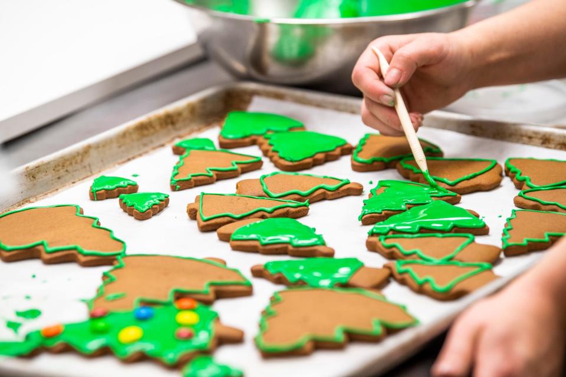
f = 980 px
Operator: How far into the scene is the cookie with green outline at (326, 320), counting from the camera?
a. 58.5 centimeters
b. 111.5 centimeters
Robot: a. 58.5 centimeters
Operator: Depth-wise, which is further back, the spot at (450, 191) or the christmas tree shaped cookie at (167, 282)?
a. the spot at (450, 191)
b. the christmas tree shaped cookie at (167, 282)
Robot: a. the spot at (450, 191)
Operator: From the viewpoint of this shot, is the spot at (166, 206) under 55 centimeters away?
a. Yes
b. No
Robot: b. No
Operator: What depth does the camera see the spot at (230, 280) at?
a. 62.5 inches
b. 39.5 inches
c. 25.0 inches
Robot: c. 25.0 inches
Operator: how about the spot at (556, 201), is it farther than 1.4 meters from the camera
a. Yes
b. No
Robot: b. No
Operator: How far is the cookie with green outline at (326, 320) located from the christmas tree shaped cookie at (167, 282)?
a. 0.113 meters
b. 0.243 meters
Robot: a. 0.113 meters
